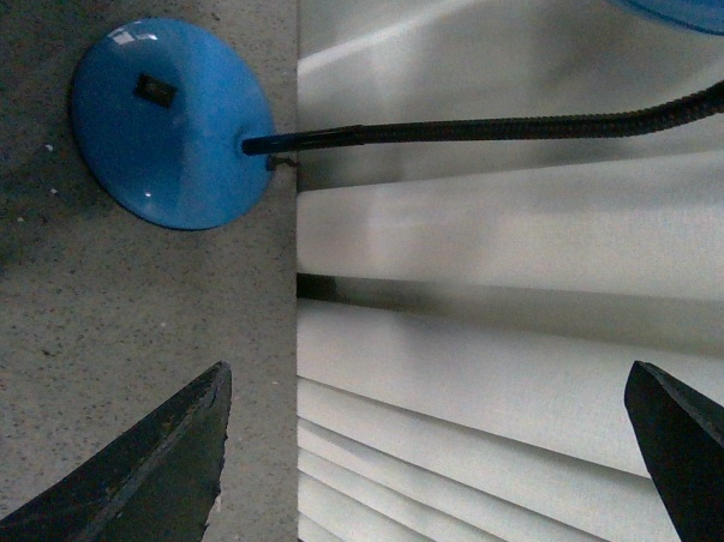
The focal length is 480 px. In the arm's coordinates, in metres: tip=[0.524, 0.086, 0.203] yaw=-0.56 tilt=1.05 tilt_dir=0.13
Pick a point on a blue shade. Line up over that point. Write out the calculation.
Blue shade: pixel (684, 1)
Spot straight below the gripper: (2, 322)
Offset right in the picture ≈ 0.038 m
Offset up in the picture ≈ 0.085 m
Picture right, in the arm's axes = (cos(yaw), sin(yaw)) = (cos(-0.56), sin(-0.56)) = (0.847, -0.531)
Picture up, in the arm's axes = (-sin(yaw), cos(yaw)) = (0.531, 0.847)
Move = offset right × picture right + offset up × picture up = 0.038 × (0.847, -0.531) + 0.085 × (0.531, 0.847) = (0.077, 0.052) m
Target = tip + move = (0.524, 0.086) + (0.077, 0.052) = (0.601, 0.138) m
Distance to move = √(0.077² + 0.052²) = 0.093 m
Lined up already (within 0.02 m)? 0.093 ≥ 0.02, so no
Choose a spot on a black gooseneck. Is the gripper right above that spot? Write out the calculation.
Black gooseneck: pixel (504, 126)
Spot straight below the gripper: (2, 322)
Offset right in the picture ≈ 0.115 m
Offset up in the picture ≈ 0.095 m
Picture right, in the arm's axes = (cos(yaw), sin(yaw)) = (cos(-0.56), sin(-0.56)) = (0.847, -0.531)
Picture up, in the arm's axes = (-sin(yaw), cos(yaw)) = (0.531, 0.847)
Move = offset right × picture right + offset up × picture up = 0.115 × (0.847, -0.531) + 0.095 × (0.531, 0.847) = (0.148, 0.019) m
Target = tip + move = (0.524, 0.086) + (0.148, 0.019) = (0.672, 0.105) m
Distance to move = √(0.148² + 0.019²) = 0.149 m
Lined up (within 0.02 m)? 0.149 ≥ 0.02, so no
